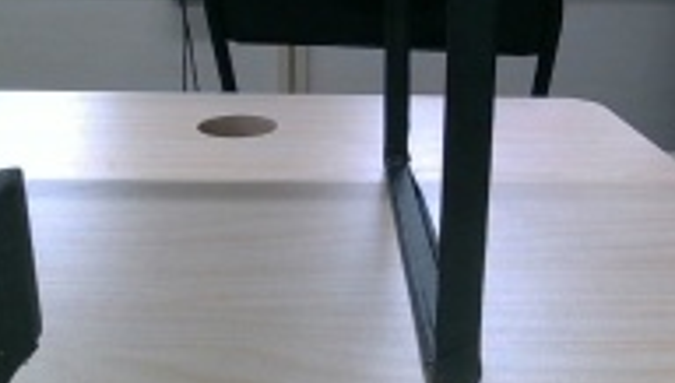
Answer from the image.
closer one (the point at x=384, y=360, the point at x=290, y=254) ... the point at x=384, y=360
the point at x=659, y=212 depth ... 14 inches
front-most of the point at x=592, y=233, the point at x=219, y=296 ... the point at x=219, y=296
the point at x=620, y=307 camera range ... 11 inches
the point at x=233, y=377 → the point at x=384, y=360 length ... 2 inches
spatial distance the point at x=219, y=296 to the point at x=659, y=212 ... 8 inches
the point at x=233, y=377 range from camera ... 9 inches
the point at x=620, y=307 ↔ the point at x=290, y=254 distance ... 5 inches
